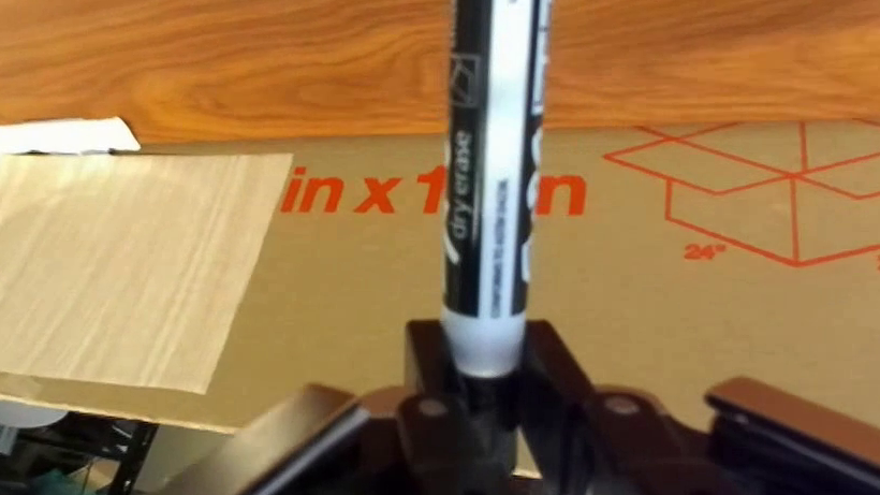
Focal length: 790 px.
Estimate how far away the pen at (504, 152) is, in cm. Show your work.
True size ≈ 1.6 cm
Endpoints: (450, 149), (540, 155)
Size in pixels = √((540 - 450)² + (155 - 149)²) = 90 px
Distance = focal length × true size / size in pixels = 790 × 1.6 / 90 = 14.0 cm
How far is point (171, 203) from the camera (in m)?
0.447
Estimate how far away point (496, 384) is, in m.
0.158
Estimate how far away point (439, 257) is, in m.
0.362
